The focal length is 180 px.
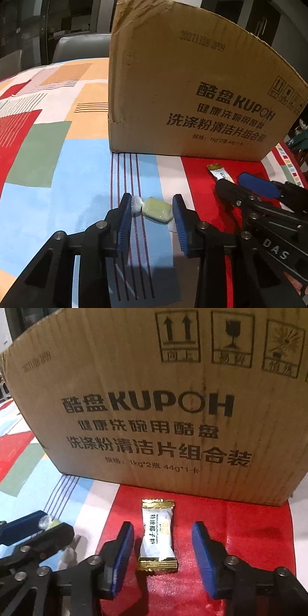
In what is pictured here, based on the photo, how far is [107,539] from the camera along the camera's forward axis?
0.428ft

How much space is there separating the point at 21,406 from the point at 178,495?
0.157 meters

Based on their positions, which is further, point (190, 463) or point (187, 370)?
point (190, 463)

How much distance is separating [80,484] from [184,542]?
0.393ft

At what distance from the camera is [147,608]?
90 millimetres

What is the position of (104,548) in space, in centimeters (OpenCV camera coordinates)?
(-2.8, 4.7, 8.8)

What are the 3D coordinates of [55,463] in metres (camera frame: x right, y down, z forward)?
(-0.107, 0.000, 0.175)

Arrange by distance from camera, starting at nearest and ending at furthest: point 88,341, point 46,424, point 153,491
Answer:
point 88,341, point 46,424, point 153,491

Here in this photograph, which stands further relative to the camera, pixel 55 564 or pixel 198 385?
pixel 55 564

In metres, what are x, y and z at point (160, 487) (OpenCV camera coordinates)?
(0.006, 0.021, 0.148)

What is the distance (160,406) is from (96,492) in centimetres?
11.2

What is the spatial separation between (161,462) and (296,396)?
93 mm

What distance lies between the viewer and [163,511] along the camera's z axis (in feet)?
0.434

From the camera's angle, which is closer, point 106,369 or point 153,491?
point 106,369

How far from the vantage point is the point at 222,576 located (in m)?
0.063

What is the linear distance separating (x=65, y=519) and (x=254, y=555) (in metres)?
0.164

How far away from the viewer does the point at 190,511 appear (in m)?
0.138

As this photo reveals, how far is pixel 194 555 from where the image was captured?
11.2cm

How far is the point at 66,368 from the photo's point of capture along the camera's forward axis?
8.3 centimetres

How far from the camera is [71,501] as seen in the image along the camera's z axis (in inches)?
6.40

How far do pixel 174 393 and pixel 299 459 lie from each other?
0.082m

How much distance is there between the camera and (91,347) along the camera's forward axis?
71mm

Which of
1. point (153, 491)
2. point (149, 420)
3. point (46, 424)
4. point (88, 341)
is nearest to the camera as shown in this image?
point (88, 341)
